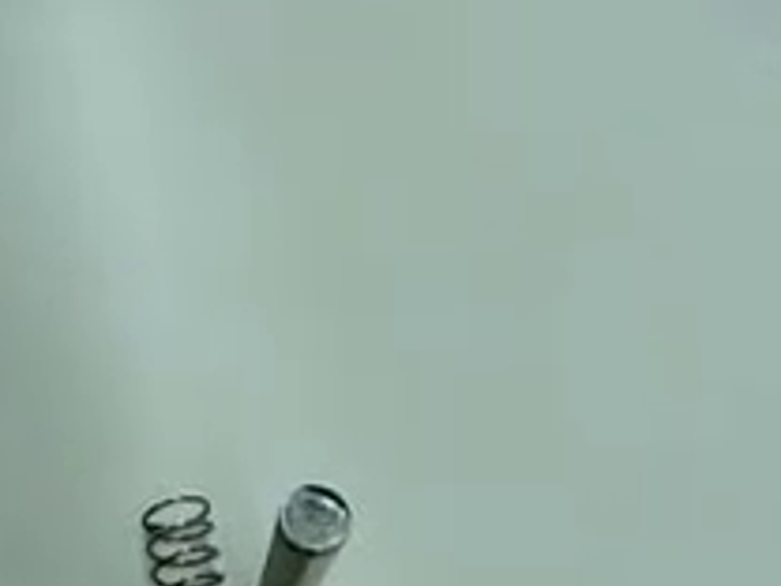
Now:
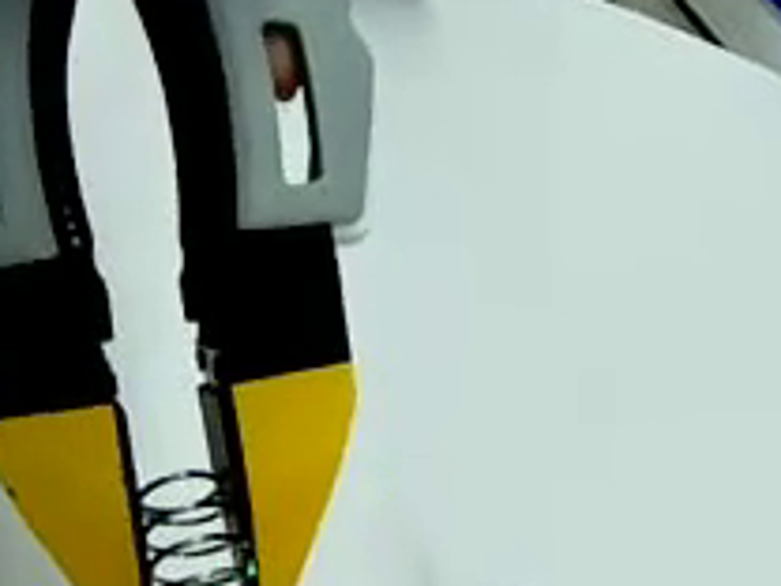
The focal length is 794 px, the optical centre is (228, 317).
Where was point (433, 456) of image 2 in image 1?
[211, 308]
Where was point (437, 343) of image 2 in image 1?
[202, 164]
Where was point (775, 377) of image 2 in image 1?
[694, 114]
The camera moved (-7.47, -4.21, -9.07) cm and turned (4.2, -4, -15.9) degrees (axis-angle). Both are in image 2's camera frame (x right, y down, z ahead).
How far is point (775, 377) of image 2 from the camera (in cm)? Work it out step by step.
Same point in image 1: (694, 114)
Lens distortion: too large to triangulate
Depth by eye ≈ 39.3 cm
